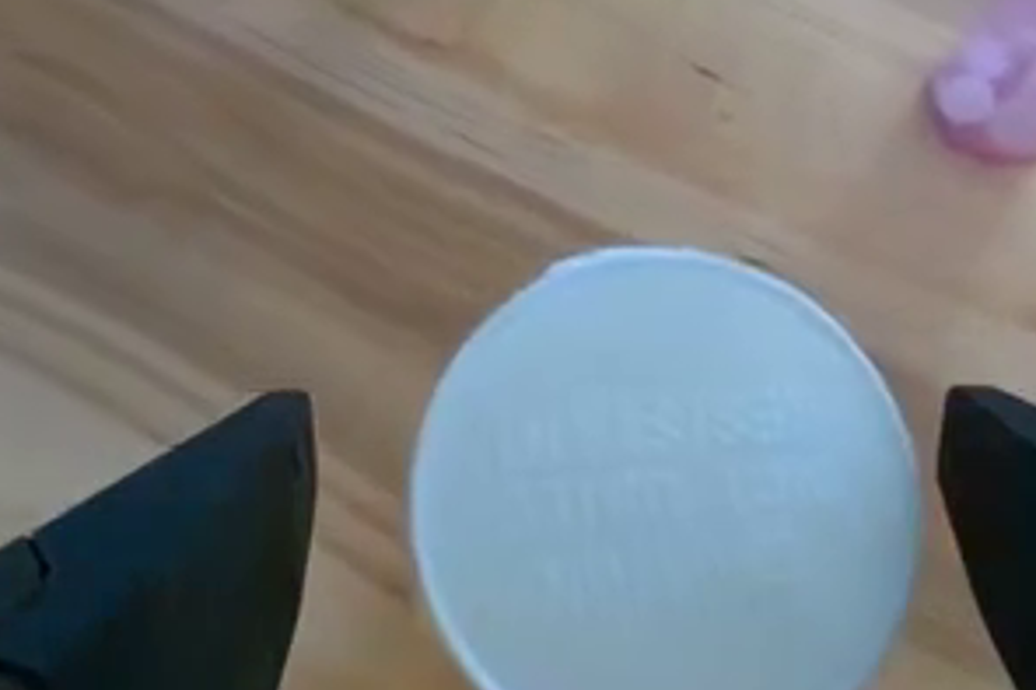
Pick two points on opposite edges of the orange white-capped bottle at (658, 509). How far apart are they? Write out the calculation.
True size: about 4.3 cm
Edges: (407, 509), (918, 509)
Size in pixels = 918 - 407 = 511 px
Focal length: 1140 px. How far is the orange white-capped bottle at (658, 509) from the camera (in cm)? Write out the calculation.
Distance from the camera = focal length * true size / size in pixels = 1140 * 4.3 / 511 = 9.6 cm
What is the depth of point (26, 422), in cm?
16.7
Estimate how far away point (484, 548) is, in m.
0.09
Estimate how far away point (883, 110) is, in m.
0.19
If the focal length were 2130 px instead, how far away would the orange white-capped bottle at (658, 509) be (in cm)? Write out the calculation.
Distance from the camera = focal length * true size / size in pixels = 2130 * 4.3 / 511 = 17.9 cm
